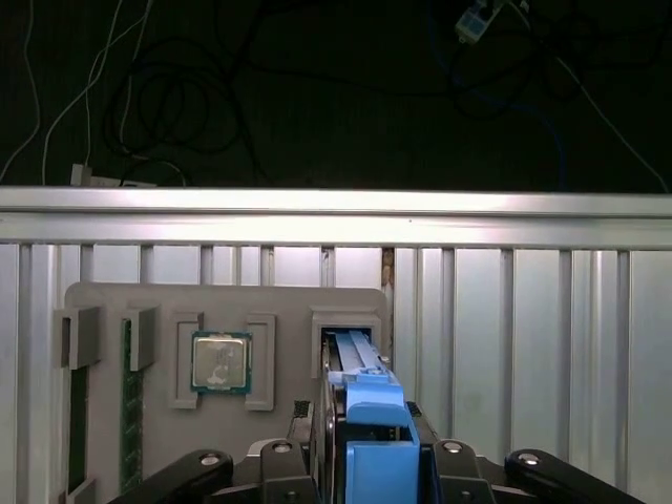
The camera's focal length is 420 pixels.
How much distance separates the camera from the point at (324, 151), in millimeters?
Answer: Approx. 1104 millimeters
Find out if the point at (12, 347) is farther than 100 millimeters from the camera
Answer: Yes
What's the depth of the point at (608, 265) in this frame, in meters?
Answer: Approx. 0.277 meters
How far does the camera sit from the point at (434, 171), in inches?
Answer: Approx. 43.7 inches
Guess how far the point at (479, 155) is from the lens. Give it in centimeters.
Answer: Approx. 111.4 centimeters
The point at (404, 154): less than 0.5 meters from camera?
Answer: No
